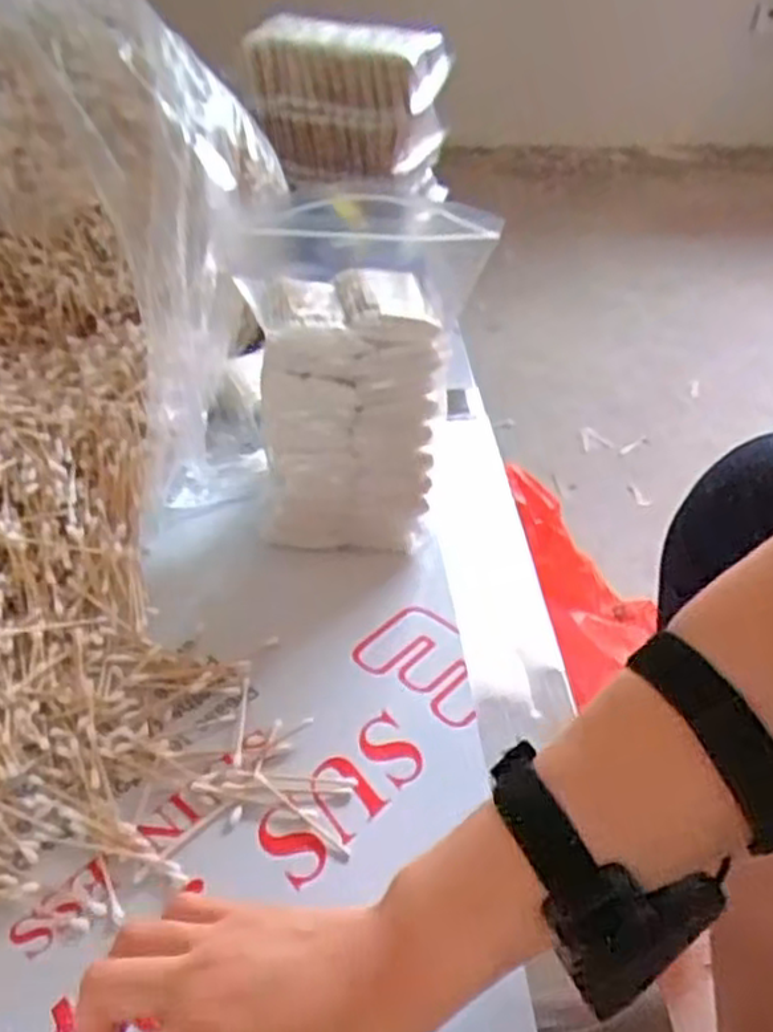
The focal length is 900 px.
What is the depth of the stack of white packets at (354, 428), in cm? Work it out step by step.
Edge pixels: (345, 270), (345, 548)
Actual span ≈ 19.3 cm
Span in the image = 548 - 270 = 278 px
Distance from the camera = focal length · actual span / span in the image = 900 · 19.3 / 278 = 62.5 cm
